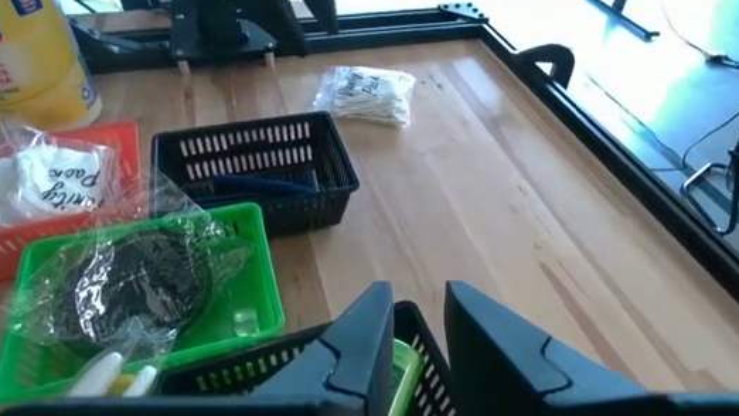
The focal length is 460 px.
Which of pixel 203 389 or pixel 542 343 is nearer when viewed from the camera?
pixel 542 343

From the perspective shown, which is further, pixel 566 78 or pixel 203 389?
pixel 566 78

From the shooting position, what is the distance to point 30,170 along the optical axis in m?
0.34

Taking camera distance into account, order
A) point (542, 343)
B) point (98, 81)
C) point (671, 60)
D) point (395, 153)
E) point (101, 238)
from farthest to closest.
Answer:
1. point (671, 60)
2. point (98, 81)
3. point (395, 153)
4. point (101, 238)
5. point (542, 343)

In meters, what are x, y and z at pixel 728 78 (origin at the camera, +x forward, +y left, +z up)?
(2.402, -1.938, 0.700)

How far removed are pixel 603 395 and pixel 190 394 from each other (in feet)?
0.83

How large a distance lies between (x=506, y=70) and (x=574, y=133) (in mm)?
151

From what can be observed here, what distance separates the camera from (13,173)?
0.33 meters

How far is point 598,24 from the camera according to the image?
9.367ft

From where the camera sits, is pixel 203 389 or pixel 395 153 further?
pixel 395 153

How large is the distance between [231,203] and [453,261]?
199 mm

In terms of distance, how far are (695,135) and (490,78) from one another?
194.0cm

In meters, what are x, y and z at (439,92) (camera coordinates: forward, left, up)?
(0.568, -0.087, 0.143)

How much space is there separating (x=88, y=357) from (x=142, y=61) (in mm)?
416

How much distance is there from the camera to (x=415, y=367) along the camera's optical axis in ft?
0.85

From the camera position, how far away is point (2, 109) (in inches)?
16.85

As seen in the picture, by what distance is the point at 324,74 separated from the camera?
573 mm

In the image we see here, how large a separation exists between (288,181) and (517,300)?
231mm

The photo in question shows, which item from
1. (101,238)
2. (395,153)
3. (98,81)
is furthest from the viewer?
(98,81)

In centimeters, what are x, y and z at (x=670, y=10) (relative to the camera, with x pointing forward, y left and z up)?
(298.8, -200.7, 131.8)

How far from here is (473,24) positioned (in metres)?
0.67

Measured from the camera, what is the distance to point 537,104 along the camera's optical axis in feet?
1.83

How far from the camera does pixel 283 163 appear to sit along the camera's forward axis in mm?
445
